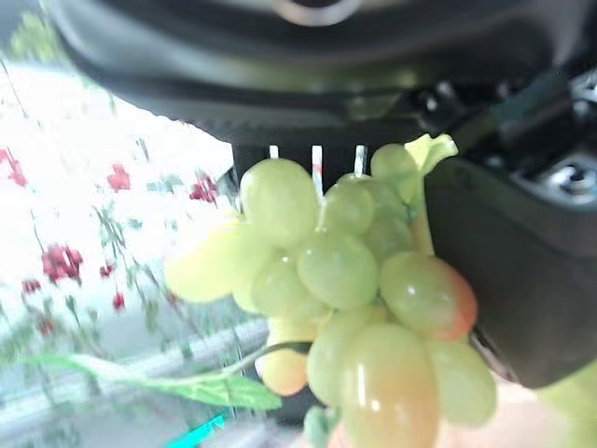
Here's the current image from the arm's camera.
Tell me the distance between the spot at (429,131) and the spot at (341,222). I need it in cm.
approximately 3.0 centimeters

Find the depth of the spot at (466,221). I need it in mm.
approximately 62 millimeters

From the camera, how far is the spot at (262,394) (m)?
approximately 0.208 meters

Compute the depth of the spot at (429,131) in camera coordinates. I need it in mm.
approximately 63 millimeters

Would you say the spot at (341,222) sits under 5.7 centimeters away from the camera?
no

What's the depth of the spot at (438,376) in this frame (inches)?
approximately 2.5 inches

